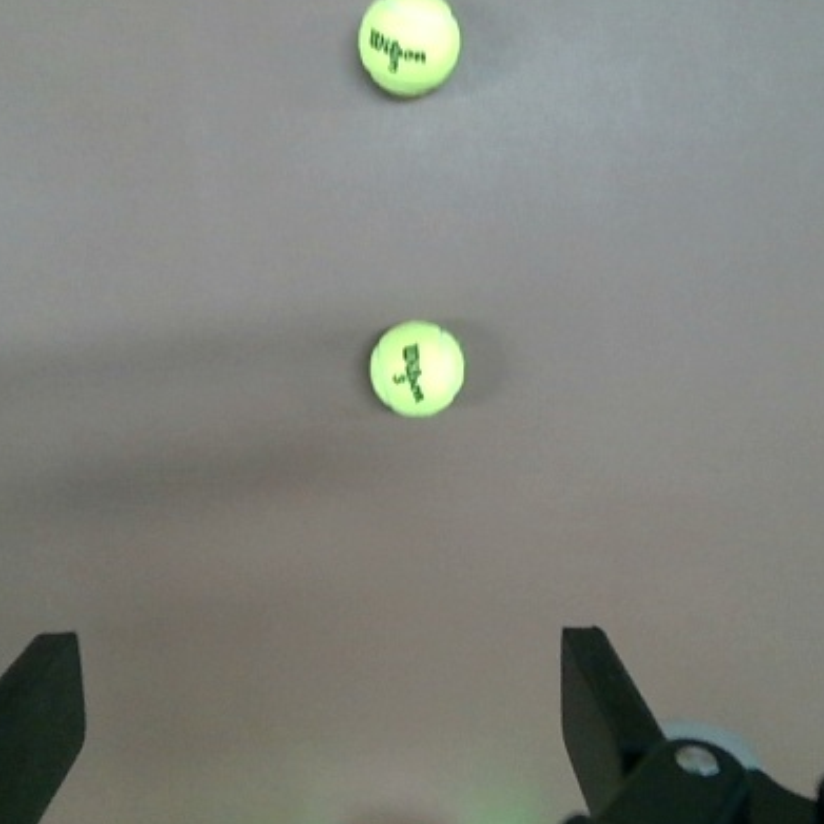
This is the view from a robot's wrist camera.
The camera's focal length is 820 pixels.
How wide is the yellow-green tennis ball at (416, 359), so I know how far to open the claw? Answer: About 3 in
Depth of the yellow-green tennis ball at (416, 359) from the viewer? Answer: About 23 in
